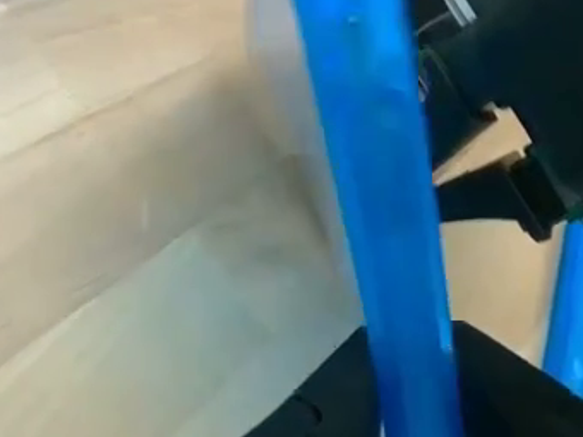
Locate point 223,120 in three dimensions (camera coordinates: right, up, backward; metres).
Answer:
(-0.025, 0.036, -0.212)

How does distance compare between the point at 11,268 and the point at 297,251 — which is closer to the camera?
the point at 11,268

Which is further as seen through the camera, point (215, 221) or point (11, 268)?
point (215, 221)

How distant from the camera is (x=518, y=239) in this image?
0.28m

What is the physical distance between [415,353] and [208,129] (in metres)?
0.15

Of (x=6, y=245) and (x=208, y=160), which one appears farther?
(x=208, y=160)

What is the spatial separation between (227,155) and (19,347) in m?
0.09

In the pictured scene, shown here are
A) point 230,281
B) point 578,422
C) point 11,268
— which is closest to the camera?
point 578,422

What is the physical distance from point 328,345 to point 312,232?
4.4cm

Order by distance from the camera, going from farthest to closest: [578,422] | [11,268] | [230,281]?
[230,281]
[11,268]
[578,422]

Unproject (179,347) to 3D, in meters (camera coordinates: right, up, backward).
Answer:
(-0.036, -0.042, -0.183)

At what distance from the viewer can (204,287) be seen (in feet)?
0.63

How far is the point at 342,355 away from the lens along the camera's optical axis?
0.285 feet

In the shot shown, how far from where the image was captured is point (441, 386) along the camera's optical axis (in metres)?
0.07

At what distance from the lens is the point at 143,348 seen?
17.7 cm

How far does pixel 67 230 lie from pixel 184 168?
4.4 centimetres

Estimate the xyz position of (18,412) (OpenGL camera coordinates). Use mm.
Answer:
(-75, -54, -157)

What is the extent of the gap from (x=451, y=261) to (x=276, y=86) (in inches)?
4.37

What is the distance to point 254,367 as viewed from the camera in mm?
194

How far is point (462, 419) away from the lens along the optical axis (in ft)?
0.25

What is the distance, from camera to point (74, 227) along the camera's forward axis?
17.7 cm

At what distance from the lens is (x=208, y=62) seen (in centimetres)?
21.5
